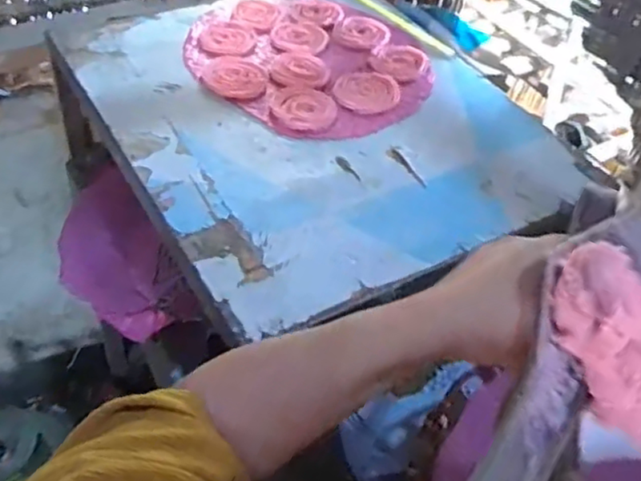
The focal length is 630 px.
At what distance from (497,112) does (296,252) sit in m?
0.391

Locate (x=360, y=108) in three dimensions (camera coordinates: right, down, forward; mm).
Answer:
(53, -173, 837)

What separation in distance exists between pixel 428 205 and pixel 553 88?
1.803 feet

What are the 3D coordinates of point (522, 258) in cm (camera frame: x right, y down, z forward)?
(10.8, 1.0, 34.7)

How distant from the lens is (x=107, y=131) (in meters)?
0.750

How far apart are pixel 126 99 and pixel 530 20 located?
0.889 m

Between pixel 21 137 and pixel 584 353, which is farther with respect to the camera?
pixel 21 137

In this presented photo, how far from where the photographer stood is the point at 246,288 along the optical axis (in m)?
0.615

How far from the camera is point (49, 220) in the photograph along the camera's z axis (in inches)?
49.91

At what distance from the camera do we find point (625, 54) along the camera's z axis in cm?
97.6

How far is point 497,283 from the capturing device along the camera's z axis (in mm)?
345

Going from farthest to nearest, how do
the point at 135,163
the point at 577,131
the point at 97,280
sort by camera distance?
the point at 577,131, the point at 97,280, the point at 135,163

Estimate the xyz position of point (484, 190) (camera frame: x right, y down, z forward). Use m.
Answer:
(0.193, -0.059, 0.764)

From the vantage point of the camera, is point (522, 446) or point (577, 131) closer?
point (522, 446)

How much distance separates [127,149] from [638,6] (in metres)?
0.742

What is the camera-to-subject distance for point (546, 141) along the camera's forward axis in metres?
0.842

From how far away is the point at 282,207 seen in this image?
698 mm

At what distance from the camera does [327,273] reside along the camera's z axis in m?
0.644

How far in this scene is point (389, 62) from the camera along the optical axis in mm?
918

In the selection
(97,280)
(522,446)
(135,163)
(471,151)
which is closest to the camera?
(522,446)

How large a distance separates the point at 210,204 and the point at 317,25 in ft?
1.364

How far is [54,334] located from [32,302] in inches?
4.57

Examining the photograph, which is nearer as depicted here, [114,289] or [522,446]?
[522,446]
